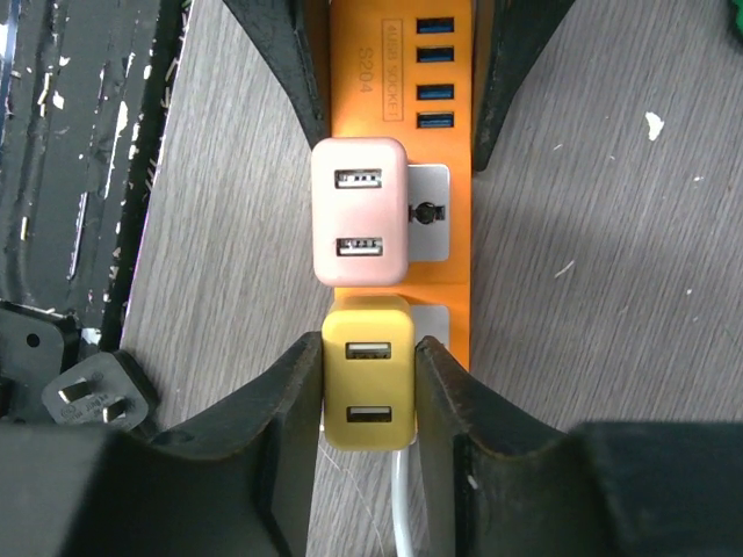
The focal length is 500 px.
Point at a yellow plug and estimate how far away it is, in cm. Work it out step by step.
Position in the image: (367, 327)
Endpoints: (367, 296), (369, 449)
Size in pixels = sqrt((369 - 367)^2 + (449 - 296)^2) = 153 px
Actual size ≈ 4.3 cm
Depth = focal length * actual size / size in pixels = 500 * 4.3 / 153 = 14.1 cm
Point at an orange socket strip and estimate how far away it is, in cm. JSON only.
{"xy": [377, 43], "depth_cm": 16.9}
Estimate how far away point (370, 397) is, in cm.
13.8
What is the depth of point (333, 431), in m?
0.14
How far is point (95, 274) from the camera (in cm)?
21.9
